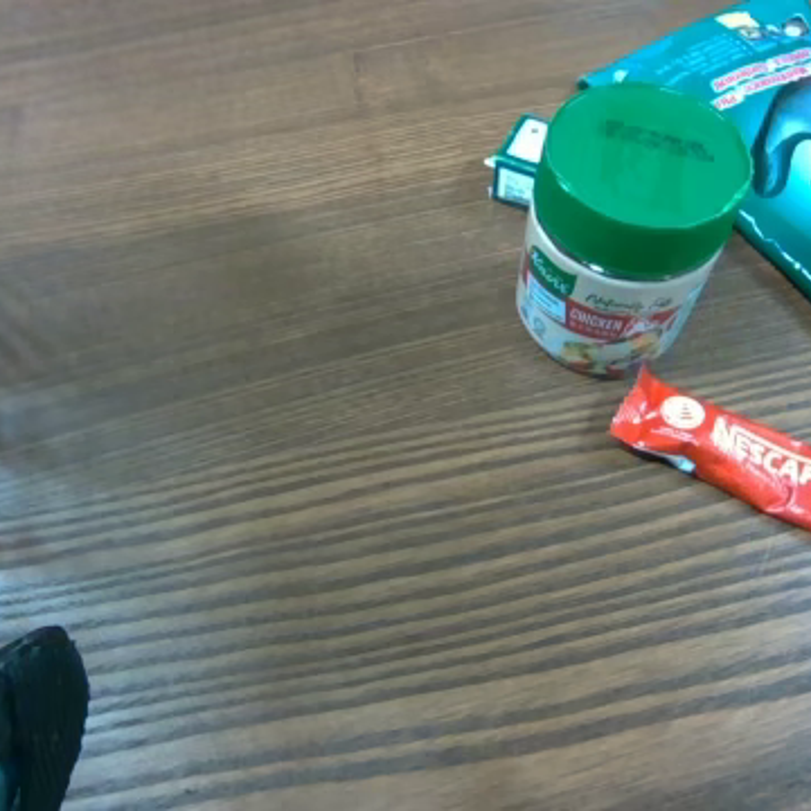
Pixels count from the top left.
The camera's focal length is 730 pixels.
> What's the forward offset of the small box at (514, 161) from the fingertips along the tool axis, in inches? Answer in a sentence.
Depth-wise, along the approach, the small box at (514, 161) lies in front of the fingers by 9.9 in.
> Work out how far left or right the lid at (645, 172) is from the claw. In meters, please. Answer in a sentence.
Lining my fingers up with the lid at (645, 172) takes a sideways move of 0.055 m to the right.
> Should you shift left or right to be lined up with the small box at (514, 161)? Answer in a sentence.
For alignment with the small box at (514, 161), the direction of travel is right.
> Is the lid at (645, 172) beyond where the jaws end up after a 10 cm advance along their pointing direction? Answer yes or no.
Yes
